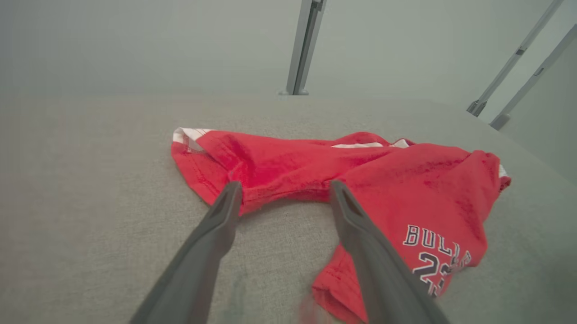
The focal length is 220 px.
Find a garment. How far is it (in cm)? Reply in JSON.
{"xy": [425, 187], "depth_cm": 22.8}
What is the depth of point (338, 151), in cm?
24.2
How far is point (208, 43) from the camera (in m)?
0.55
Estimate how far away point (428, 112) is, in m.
0.49
